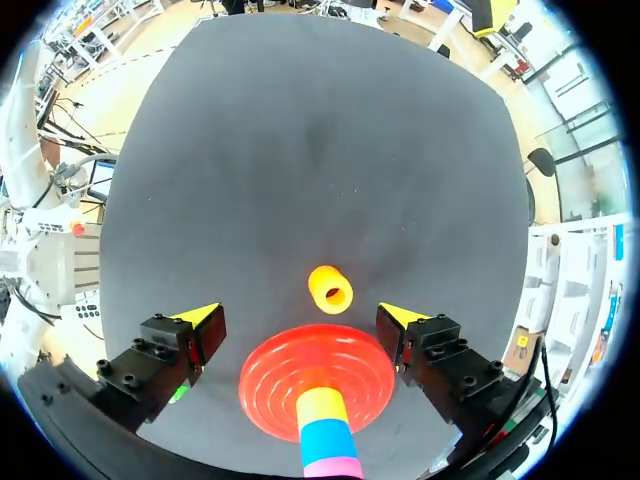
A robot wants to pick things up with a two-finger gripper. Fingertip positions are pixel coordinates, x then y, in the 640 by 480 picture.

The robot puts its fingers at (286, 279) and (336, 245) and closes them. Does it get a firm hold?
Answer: No

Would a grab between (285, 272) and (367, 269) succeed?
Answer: Yes

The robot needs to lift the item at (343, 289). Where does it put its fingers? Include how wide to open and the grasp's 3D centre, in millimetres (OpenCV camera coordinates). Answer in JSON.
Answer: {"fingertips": [[303, 302], [352, 269]], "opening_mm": 50, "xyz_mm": [17, 44, 172]}

